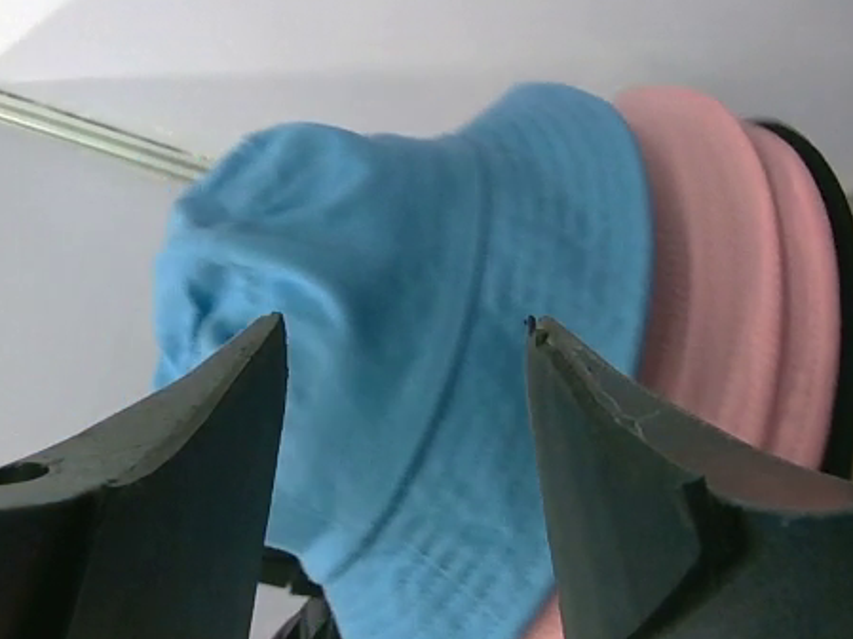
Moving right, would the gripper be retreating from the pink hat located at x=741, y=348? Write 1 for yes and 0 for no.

0

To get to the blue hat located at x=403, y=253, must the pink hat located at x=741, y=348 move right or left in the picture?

Left.

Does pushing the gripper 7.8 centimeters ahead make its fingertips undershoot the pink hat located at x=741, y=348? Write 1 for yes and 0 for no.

0

